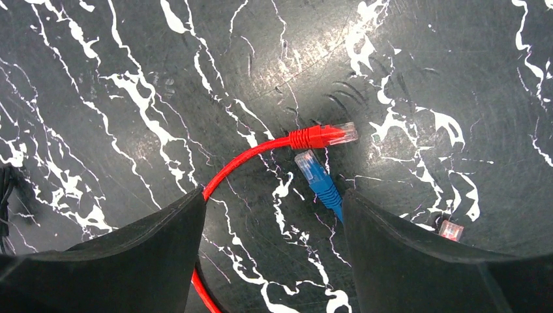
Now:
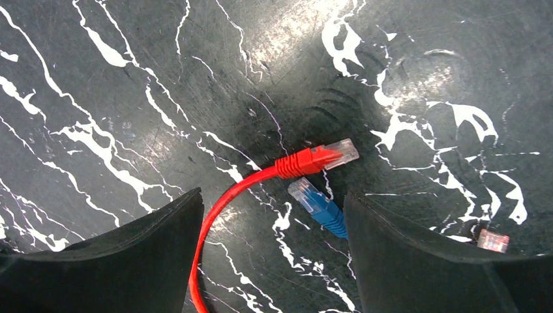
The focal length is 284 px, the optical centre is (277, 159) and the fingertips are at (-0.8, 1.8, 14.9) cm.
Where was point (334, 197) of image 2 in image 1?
[330, 174]
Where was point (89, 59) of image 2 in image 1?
[155, 21]
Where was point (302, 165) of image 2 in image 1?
[312, 137]
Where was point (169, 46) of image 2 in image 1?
[224, 24]
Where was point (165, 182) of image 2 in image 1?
[189, 137]
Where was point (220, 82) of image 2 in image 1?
[258, 61]
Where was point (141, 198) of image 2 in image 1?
[163, 148]
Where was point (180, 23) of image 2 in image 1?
[238, 8]
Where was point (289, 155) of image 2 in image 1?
[302, 129]
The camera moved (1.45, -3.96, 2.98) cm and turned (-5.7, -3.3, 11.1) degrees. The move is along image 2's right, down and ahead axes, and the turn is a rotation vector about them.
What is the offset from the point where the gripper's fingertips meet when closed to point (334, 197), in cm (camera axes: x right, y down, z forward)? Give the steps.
In image 1: (330, 174)
Lens distortion: small
Without the rotation = (330, 174) rotated by (5.7, 3.3, -11.1) degrees = (346, 134)
Parallax in y = 134 − 197 = -63 px
Pixels from centre = 134 − 159 = -25 px
Depth = (focal length × move down − pixels from centre × move ahead) / parallax = (284 × (-3.96) − (-25) × 2.98) / (-63) = (-1124.64 − (-74.5)) / (-63) = -1050.14 / (-63) = 16.7 cm
Right of the camera = (x − centre x) × depth / focal length = (334 − 277) × 16.7 / 284 = 3.4 cm
Down from the camera = (y − centre y) × depth / focal length = (197 − 159) × 16.7 / 284 = 2.2 cm
Offset = (right, down, depth) − fingertips = (3.4, 2.2, 16.7) − (-0.8, 1.8, 14.9) = (4.2, 0.4, 1.8) cm
Is that point where the fingertips would close? maybe
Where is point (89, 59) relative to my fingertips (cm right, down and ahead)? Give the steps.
In image 1: (155, 21)
Lens distortion: small
Without the rotation = (155, 21) rotated by (5.7, 3.3, -11.1) degrees = (141, 14)
Parallax in x = 141 − 89 = 52 px
Pixels from centre = 141 − 277 = -136 px
Depth = (focal length × move right − pixels from centre × move ahead) / parallax = (284 × 1.45 − (-136) × 2.98) / 52 = (411.8 − (-405.28)) / 52 = 817.08 / 52 = 15.7 cm
Right of the camera = (x − centre x) × depth / focal length = (89 − 277) × 15.7 / 284 = -10.4 cm
Down from the camera = (y − centre y) × depth / focal length = (59 − 159) × 15.7 / 284 = -5.5 cm
Offset = (right, down, depth) − fingertips = (-10.4, -5.5, 15.7) − (-0.8, 1.8, 14.9) = (-9.6, -7.3, 0.8) cm
Is that point where the fingertips would close? no
